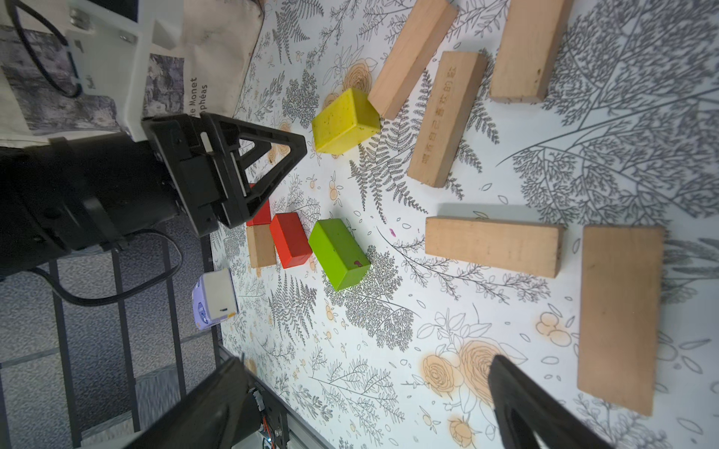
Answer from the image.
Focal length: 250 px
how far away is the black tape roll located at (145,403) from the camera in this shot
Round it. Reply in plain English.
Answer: I can't answer that: there isn't a black tape roll in the photo.
Give the pixel coordinates of a long tan block.
Answer: (494,247)
